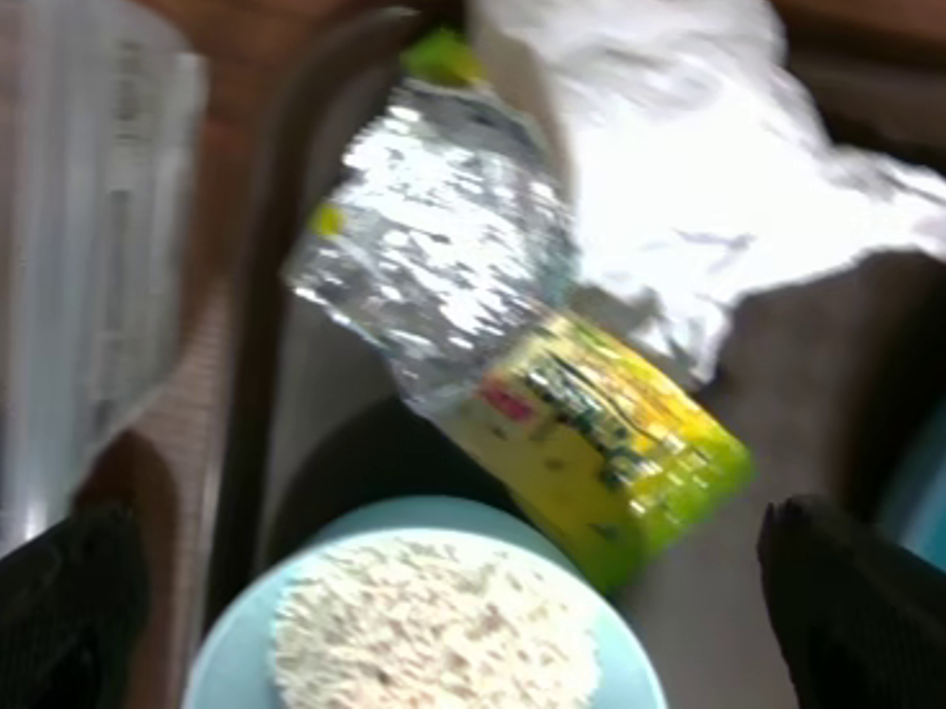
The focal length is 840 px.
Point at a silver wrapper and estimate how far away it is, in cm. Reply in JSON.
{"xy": [431, 256], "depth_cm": 21.7}
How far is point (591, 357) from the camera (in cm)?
22.2
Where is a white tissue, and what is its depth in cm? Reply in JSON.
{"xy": [725, 204], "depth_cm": 21.5}
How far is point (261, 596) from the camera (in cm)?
21.2
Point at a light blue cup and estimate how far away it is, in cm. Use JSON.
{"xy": [243, 632], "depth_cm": 22.1}
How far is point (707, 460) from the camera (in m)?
0.217
